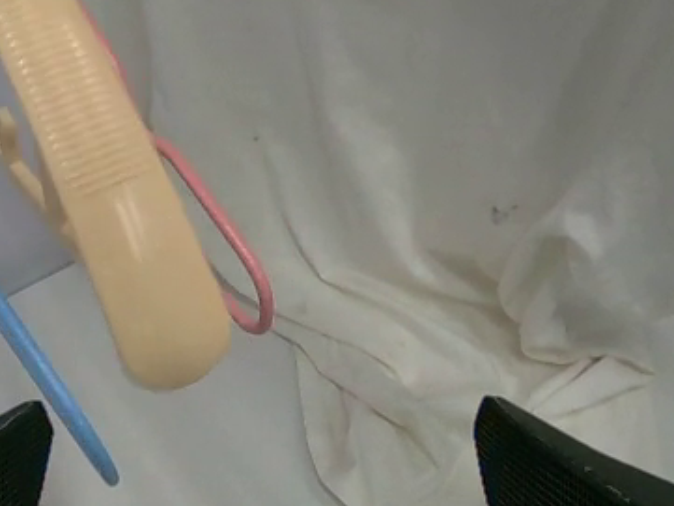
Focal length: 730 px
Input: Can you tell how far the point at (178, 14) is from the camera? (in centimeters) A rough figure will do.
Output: 55 cm from the camera.
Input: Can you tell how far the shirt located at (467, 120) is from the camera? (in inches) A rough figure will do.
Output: Around 20 in.
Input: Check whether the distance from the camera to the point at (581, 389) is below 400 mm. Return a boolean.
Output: false
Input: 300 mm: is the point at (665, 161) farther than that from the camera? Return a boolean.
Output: true
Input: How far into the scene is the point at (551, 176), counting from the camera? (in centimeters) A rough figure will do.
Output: Its depth is about 50 cm.
